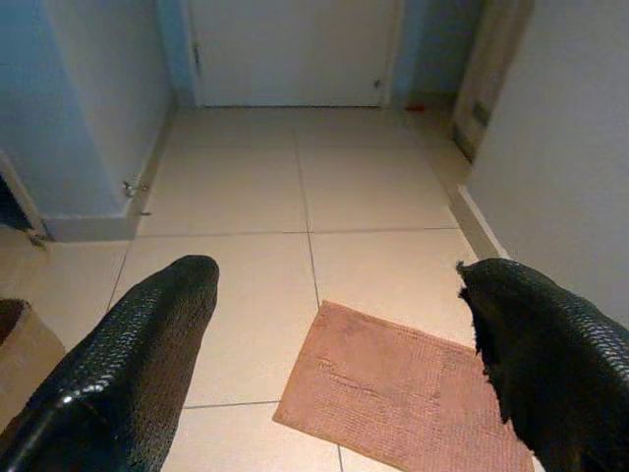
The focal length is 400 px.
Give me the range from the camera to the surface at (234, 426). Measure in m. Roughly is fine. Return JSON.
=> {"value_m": 0.80}
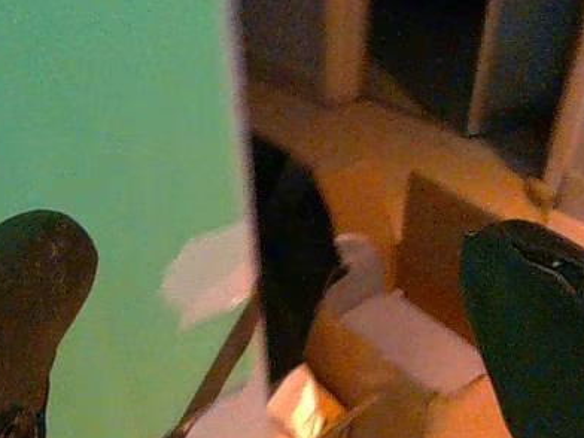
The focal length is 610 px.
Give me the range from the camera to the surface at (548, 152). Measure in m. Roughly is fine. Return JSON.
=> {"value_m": 1.23}
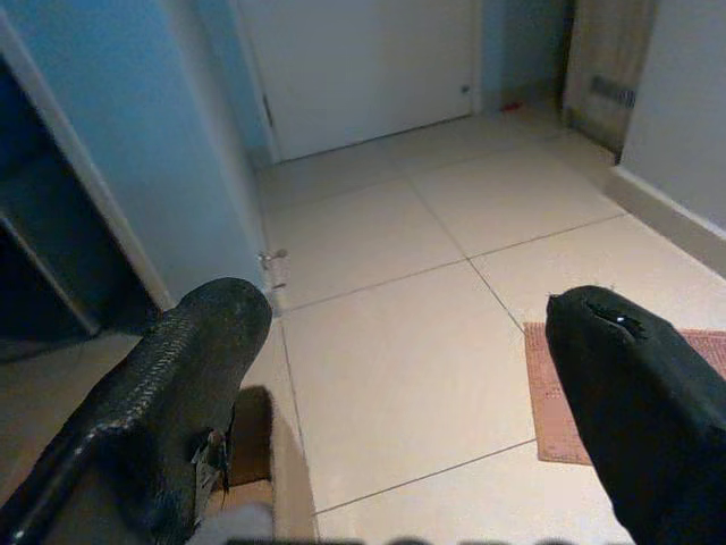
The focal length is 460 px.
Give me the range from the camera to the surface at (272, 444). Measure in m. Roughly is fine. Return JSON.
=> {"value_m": 0.61}
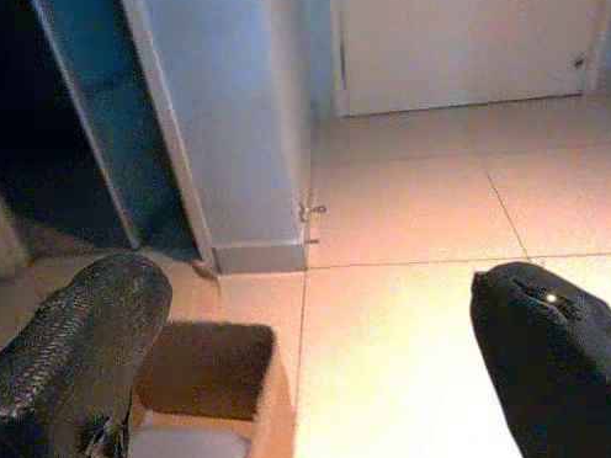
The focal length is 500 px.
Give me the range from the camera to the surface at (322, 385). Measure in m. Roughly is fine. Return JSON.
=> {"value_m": 0.96}
